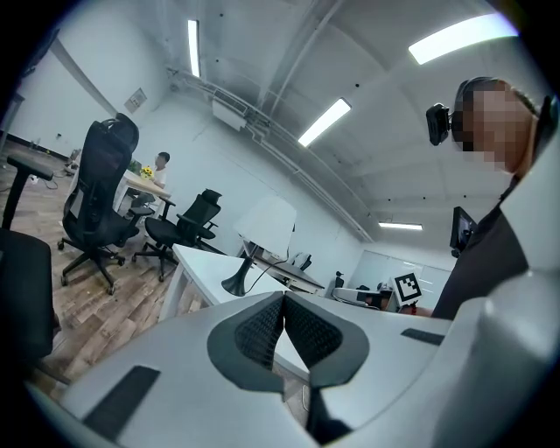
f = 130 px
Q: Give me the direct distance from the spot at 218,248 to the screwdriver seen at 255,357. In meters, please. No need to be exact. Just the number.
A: not found
Q: Check whether the camera can see a lamp.
A: yes
